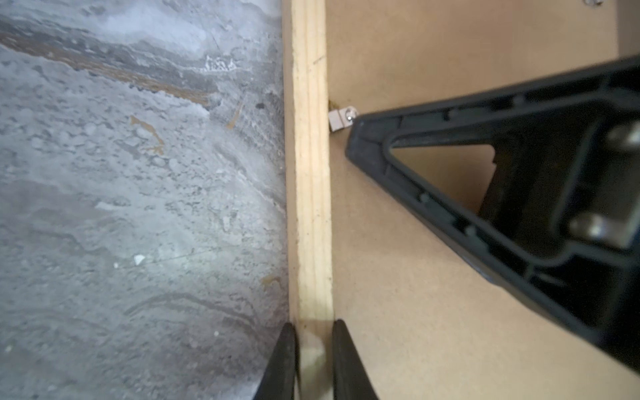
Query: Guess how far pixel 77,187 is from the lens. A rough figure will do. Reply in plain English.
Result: In camera coordinates, pixel 77,187 has a depth of 8 cm.
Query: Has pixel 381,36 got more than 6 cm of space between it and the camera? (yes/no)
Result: yes
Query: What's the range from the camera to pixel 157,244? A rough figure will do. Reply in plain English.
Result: Pixel 157,244 has a depth from the camera of 9 cm.
